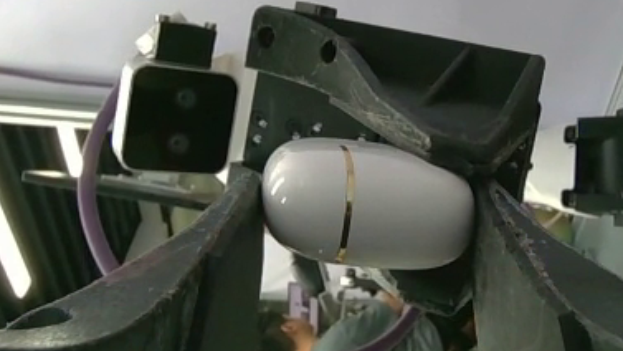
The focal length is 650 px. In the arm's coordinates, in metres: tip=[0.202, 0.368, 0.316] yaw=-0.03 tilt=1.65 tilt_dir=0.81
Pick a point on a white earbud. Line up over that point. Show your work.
White earbud: pixel (359, 202)
Spot straight below the gripper: right of the image
Error right in the image ≈ 0.004 m
Error up in the image ≈ -0.025 m
Image right, in the arm's axes = (cos(yaw), sin(yaw)) = (cos(-0.03), sin(-0.03)) = (1.000, -0.030)
Image up, in the arm's axes = (-sin(yaw), cos(yaw)) = (0.030, 1.000)
Move = error right × image right + error up × image up = 0.004 × (1.000, -0.030) + (-0.025) × (0.030, 1.000) = (0.003, -0.025) m
Target = tip + move = (0.202, 0.368) + (0.003, -0.025) = (0.205, 0.343) m
Length of the move = √(0.003² + (-0.025)²) = 0.025 m
Already lined up (within 0.02 m)? 0.025 ≥ 0.02, so no
